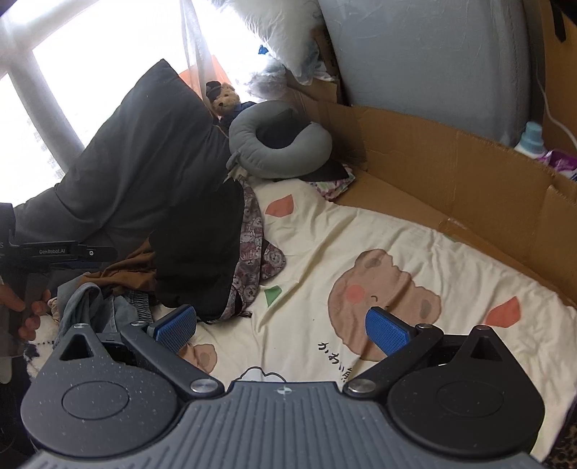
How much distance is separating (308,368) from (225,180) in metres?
0.560

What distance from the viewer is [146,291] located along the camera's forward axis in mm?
594

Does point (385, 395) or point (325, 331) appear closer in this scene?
point (385, 395)

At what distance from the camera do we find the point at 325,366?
1.337 ft

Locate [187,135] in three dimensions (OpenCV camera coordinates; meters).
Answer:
(-0.279, -0.312, 0.677)

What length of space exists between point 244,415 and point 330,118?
0.755m

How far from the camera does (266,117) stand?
704mm

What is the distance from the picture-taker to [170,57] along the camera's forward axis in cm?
60.9

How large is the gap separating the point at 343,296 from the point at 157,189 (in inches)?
22.30

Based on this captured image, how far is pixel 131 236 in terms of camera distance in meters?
0.683

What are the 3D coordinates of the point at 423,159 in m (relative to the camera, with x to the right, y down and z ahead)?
(0.302, -0.191, 0.518)

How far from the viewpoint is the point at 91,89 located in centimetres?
54.2

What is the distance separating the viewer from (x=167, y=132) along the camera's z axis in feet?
2.099

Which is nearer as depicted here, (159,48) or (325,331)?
(325,331)

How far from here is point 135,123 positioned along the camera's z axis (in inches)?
23.46

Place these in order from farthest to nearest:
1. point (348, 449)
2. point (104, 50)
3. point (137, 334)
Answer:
point (104, 50), point (137, 334), point (348, 449)

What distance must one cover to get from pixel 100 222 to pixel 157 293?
301mm

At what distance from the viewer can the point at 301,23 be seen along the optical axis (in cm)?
49.8

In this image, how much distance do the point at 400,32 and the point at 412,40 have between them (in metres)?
0.031

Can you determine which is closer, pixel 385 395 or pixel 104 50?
pixel 385 395

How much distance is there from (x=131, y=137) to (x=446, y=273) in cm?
81.5

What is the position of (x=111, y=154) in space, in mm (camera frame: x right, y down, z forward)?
(-484, -254, 598)

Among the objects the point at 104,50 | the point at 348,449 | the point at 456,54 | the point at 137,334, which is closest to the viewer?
the point at 348,449
